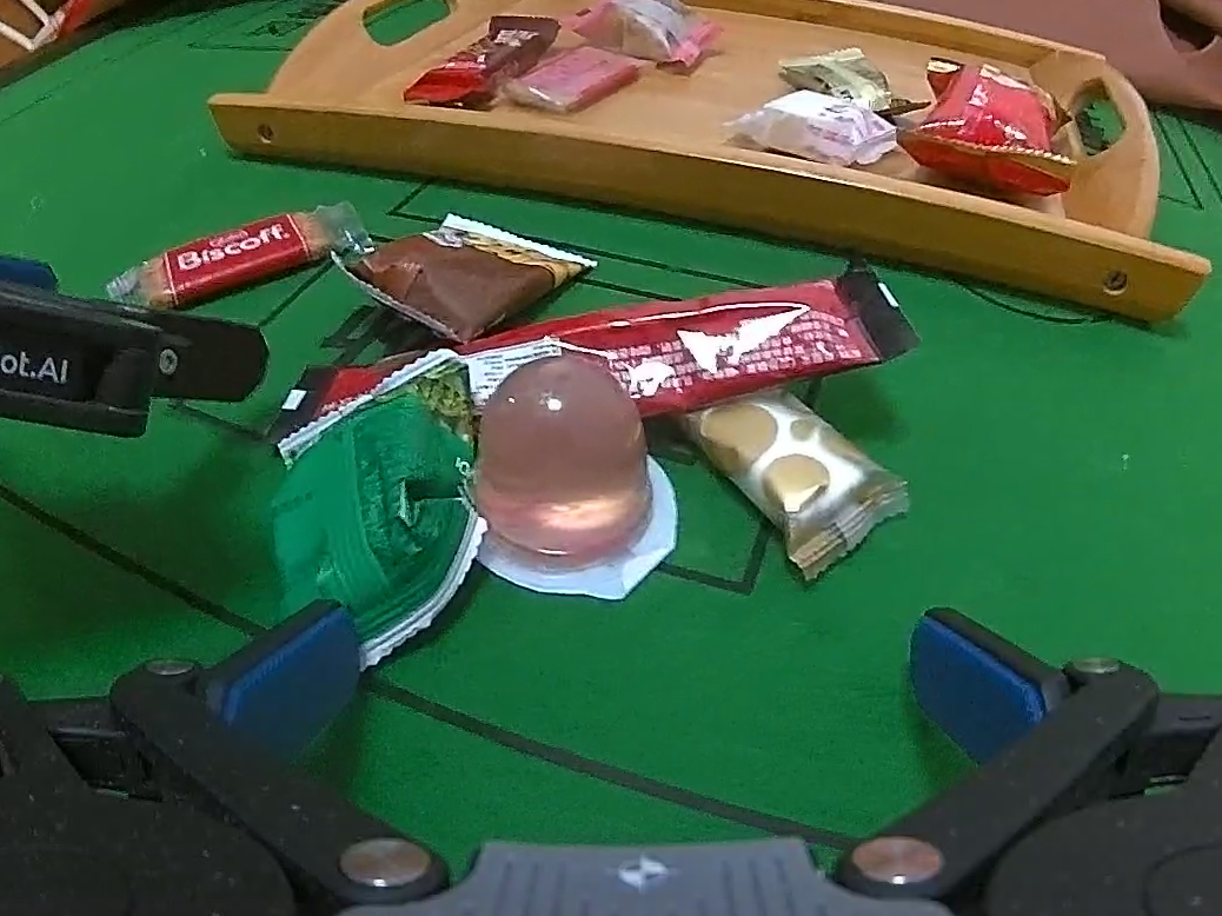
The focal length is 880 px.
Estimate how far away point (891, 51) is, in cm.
43.1
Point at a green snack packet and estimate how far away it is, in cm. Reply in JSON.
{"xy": [377, 528], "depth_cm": 15.6}
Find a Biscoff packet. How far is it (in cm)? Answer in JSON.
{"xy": [259, 251], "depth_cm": 26.0}
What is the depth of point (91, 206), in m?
0.309
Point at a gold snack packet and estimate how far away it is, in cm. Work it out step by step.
Position in the image: (796, 469)
Opposite edges: (747, 398), (862, 539)
Size in the image = √((862 − 747)² + (539 − 398)²) = 182 px
True size ≈ 4.1 cm
Depth = focal length × true size ÷ size in the image = 880 × 4.1 ÷ 182 = 19.8 cm
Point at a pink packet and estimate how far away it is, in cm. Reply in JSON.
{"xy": [652, 27], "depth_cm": 37.8}
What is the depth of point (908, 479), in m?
0.203
